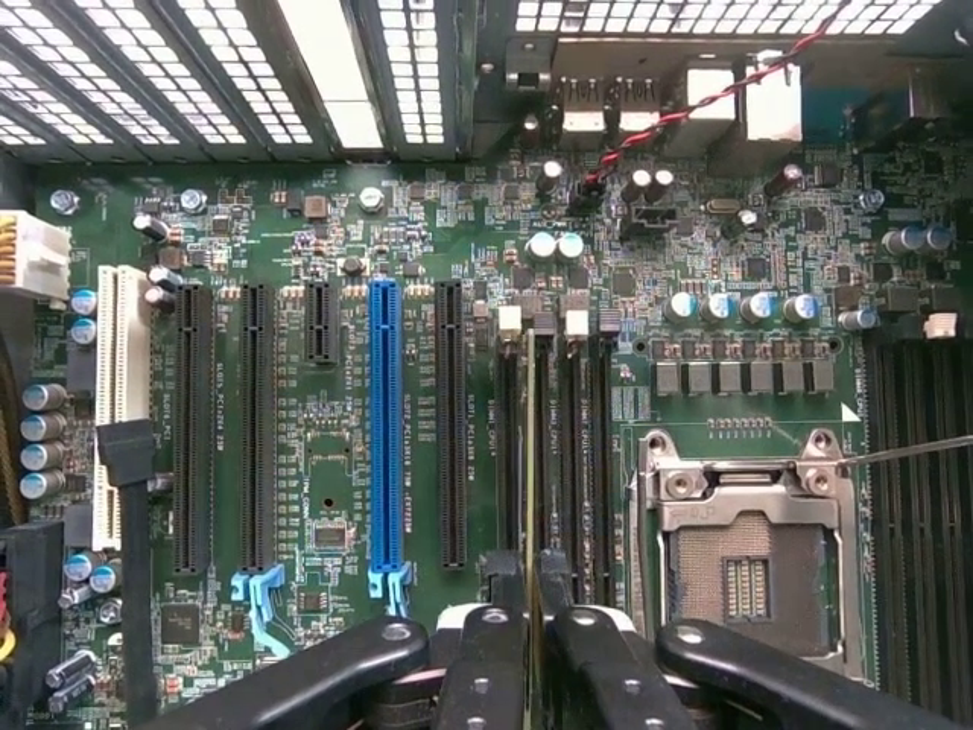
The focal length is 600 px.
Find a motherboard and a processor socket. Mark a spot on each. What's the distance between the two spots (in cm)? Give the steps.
Motherboard: at (306, 610), depth ≈ 19.1 cm
Processor socket: at (744, 561), depth ≈ 19.4 cm
Gap across the image ≈ 14.3 cm
Depth gap = 19.4 - 19.1 = 0.3 cm
Distance = sqrt(gap across the image^2 + depth gap^2) = sqrt(14.3^2 + 0.3^2) = 14.3 cm
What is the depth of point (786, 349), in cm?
20.1
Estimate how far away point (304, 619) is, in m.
0.191
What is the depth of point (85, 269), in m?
0.195
